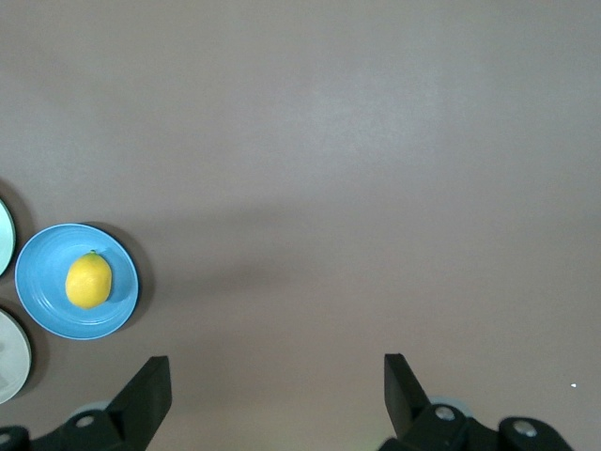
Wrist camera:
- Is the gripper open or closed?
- Open
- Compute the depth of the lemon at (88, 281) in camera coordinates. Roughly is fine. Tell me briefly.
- Approximately 55 cm.
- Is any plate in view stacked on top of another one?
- No, none are stacked
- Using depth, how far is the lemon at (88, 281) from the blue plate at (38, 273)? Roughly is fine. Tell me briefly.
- Around 11 cm, point to point.
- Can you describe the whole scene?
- A blue plate holding a yellow lemon sits on a plain greyish surface at the left. Parts of two paler round dishes show at the left edge, and two black gripper fingers reach in from the bottom. The rest of the surface is mostly empty.
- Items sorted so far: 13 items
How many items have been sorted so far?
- 13 items
